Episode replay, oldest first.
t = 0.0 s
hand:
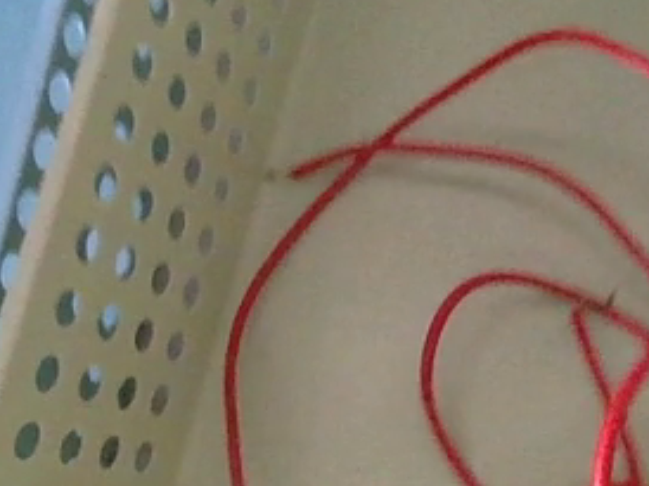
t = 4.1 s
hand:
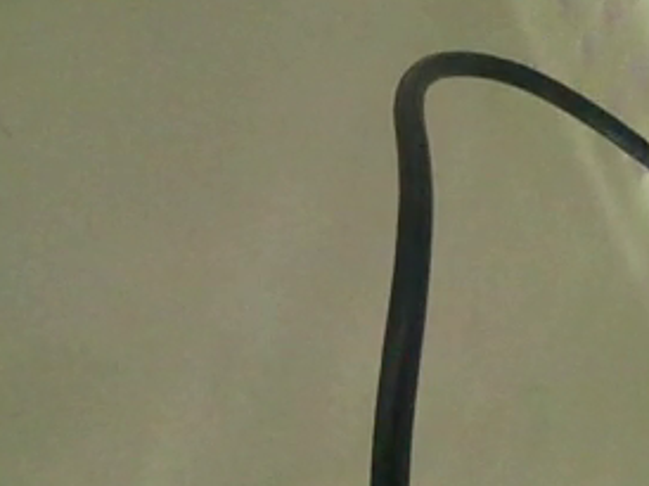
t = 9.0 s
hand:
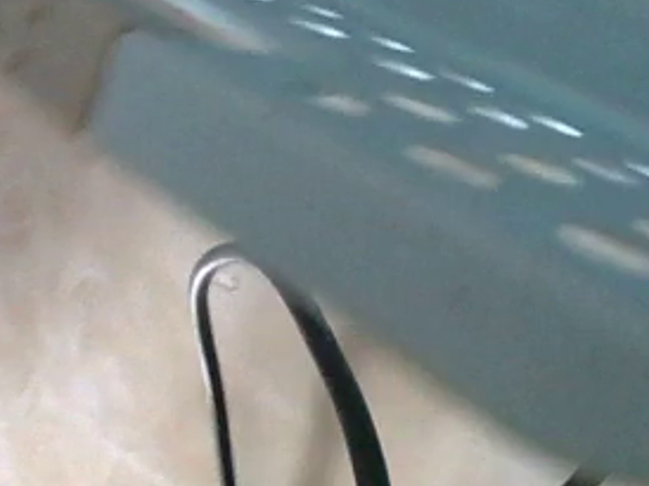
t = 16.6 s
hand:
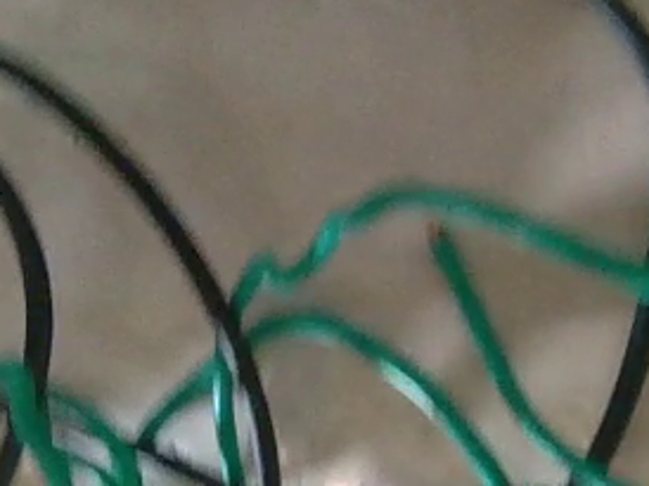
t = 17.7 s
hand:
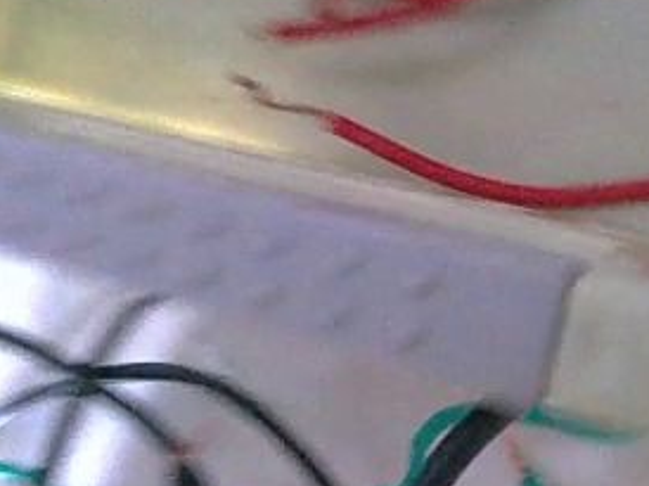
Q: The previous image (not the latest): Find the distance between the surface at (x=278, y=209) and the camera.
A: 127 millimetres
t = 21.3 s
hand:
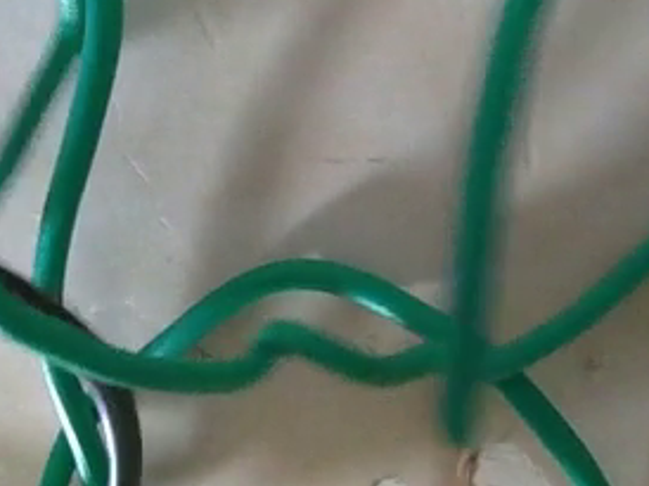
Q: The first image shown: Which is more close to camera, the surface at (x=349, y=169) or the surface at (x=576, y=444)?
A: the surface at (x=576, y=444)
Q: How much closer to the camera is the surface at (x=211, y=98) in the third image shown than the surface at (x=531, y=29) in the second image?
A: 173 millimetres
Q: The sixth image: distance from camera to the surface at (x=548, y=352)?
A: 86 millimetres
